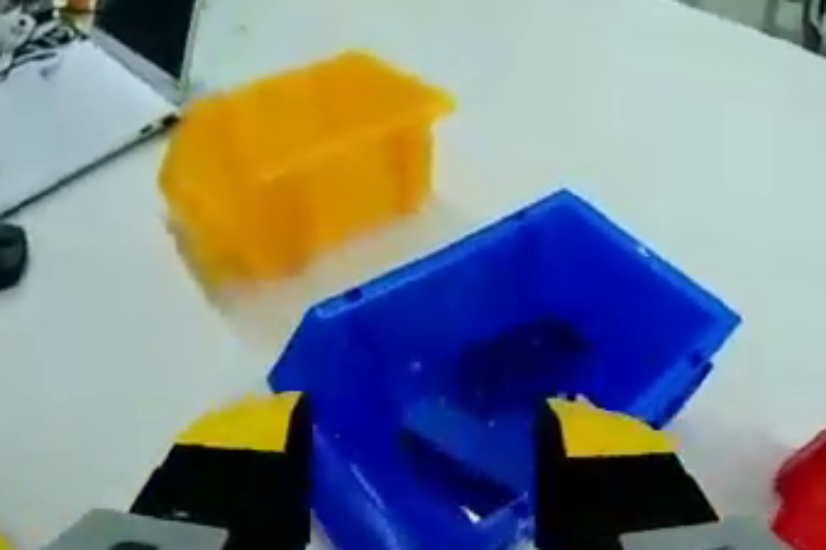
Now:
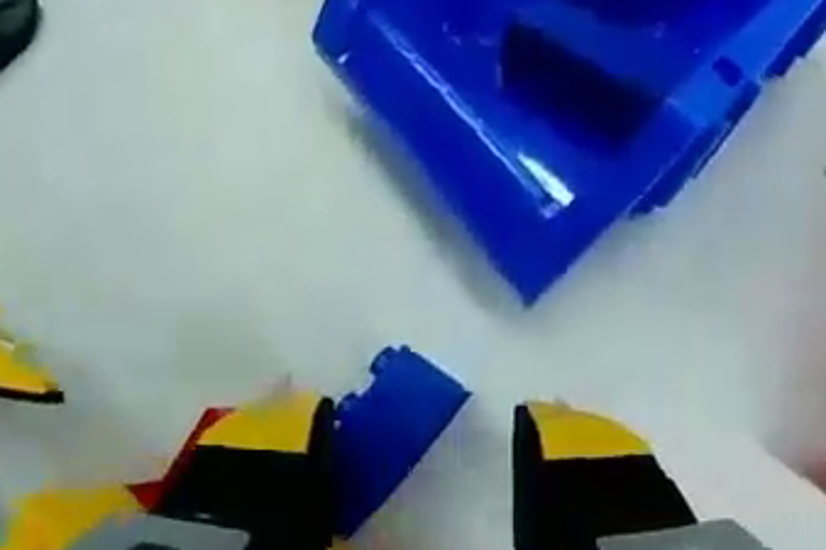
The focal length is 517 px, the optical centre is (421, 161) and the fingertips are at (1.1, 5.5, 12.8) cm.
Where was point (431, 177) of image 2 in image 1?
[326, 524]
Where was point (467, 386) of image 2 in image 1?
out of view
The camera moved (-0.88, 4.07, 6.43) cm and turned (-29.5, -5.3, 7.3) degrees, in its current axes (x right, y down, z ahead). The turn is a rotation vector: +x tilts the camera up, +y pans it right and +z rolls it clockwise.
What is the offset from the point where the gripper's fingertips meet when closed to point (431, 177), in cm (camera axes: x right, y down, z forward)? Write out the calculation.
In image 1: (326, 524)
Lens distortion: too large to triangulate
Depth ≈ 14.4 cm
Right of the camera = (x - centre x) × depth / focal length = (431 - 421) × 14.4 / 517 = 0.3 cm
Down from the camera = (y - centre y) × depth / focal length = (177 - 161) × 14.4 / 517 = 0.4 cm
Offset = (right, down, depth) - fingertips = (0.3, 0.4, 14.4) - (1.1, 5.5, 12.8) = (-0.8, -5.1, 1.6) cm
Would closing now pinch that exact spot? no
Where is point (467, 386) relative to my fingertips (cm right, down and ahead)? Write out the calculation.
In image 1: out of view, so can't triangulate
Depth ≈ 14.5 cm
Right of the camera ≈ 1.4 cm
Down from the camera ≈ 6.8 cm
Offset = (right, down, depth) - fingertips = (1.4, 6.8, 14.5) - (1.1, 5.5, 12.8) = (0.3, 1.3, 1.7) cm
Would closing now pinch that exact spot? no
